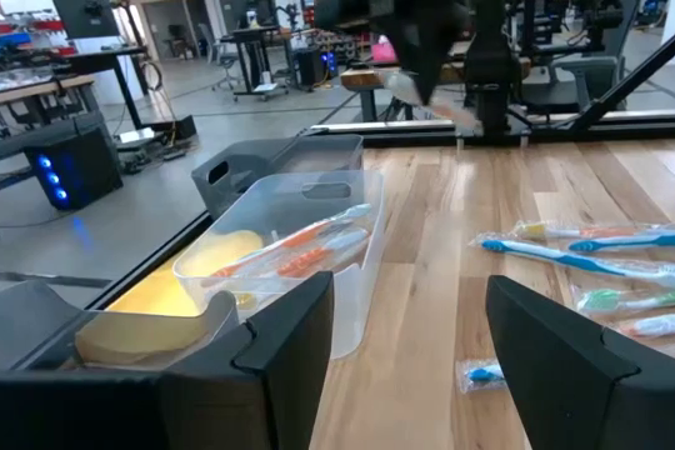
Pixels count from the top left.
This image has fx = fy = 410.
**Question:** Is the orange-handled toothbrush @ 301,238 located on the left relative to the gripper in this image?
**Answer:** yes

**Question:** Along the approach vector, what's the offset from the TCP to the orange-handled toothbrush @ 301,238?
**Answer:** 10.0 in

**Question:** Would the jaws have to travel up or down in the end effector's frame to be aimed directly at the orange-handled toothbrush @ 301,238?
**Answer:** down

